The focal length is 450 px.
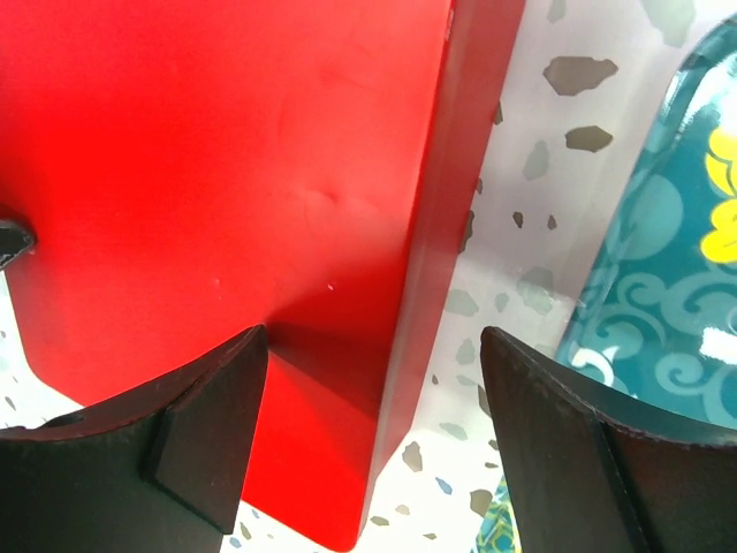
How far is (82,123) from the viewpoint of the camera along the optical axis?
0.153 metres

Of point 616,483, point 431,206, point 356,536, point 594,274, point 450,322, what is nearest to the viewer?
point 616,483

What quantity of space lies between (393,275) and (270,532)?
0.301 meters

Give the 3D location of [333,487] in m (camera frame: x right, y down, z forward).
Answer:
(-0.016, 0.075, 0.166)

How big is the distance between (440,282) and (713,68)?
0.338ft

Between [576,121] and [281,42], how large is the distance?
0.097m

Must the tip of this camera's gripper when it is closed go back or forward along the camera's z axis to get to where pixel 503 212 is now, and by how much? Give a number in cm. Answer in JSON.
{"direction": "forward", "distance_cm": 2.1}

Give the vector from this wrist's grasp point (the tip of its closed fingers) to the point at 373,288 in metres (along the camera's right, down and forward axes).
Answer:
(0.000, -0.016, -0.025)

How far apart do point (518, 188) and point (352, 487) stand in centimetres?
12.4

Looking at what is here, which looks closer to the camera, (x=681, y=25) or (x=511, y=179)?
(x=681, y=25)

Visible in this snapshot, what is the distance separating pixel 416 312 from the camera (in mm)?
146

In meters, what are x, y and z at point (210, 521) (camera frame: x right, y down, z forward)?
(-0.037, 0.052, 0.098)

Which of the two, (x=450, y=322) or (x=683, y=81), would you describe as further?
(x=450, y=322)

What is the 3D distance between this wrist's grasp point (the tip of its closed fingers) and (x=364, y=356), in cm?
1.5

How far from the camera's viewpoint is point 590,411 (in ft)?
0.258

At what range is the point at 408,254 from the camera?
11.6cm

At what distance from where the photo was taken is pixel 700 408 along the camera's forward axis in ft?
0.516

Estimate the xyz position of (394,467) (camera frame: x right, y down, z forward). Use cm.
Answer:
(0.9, 10.1, 24.8)

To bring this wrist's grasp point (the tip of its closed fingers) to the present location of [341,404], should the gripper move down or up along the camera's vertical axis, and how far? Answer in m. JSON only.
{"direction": "down", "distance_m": 0.021}

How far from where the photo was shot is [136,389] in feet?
0.304

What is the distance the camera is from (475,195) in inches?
6.84

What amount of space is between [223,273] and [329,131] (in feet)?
0.207

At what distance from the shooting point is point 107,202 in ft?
0.530

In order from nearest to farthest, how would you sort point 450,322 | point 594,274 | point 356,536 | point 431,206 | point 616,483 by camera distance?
point 616,483, point 431,206, point 594,274, point 356,536, point 450,322

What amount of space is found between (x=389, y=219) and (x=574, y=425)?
6.3 centimetres

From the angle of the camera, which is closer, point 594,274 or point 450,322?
point 594,274

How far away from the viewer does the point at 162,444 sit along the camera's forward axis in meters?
0.076
